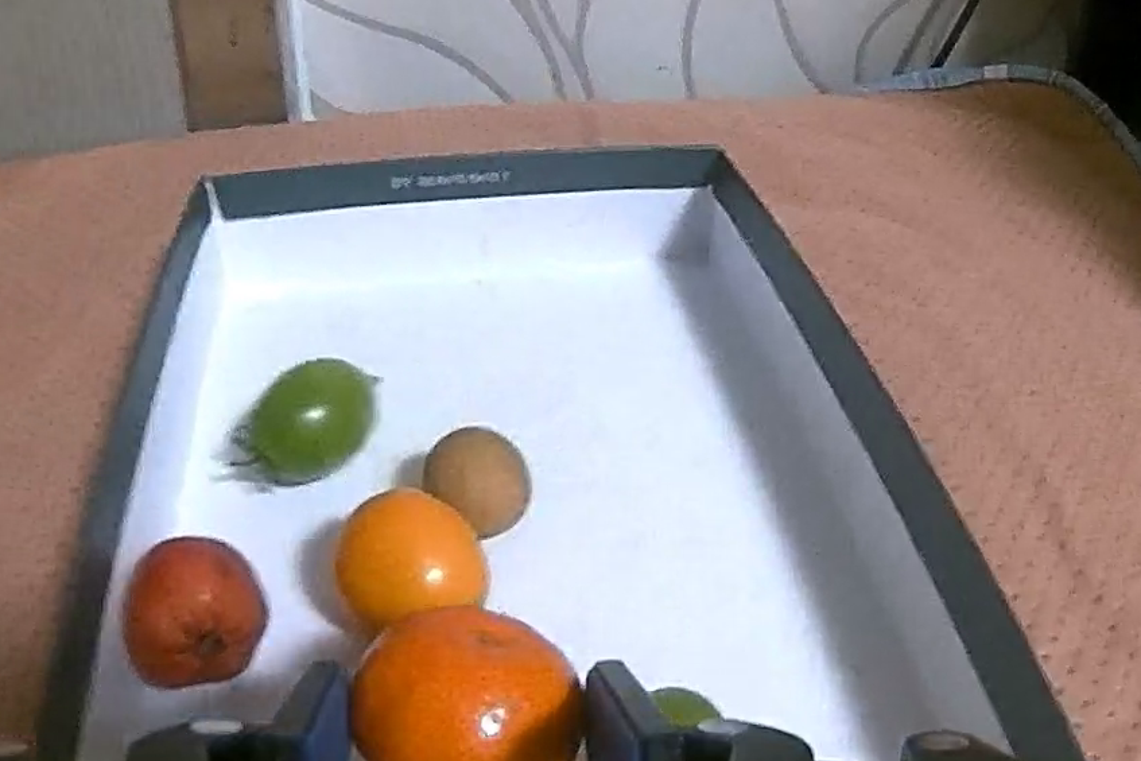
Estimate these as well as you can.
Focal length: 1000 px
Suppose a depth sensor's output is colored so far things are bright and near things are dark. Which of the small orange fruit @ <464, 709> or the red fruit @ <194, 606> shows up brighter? the red fruit
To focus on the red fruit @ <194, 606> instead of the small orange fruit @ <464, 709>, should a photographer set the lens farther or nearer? farther
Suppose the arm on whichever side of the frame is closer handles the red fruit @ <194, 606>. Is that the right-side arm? no
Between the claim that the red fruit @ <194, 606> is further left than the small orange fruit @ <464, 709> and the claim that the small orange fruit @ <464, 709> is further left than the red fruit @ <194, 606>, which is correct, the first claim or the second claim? the first claim
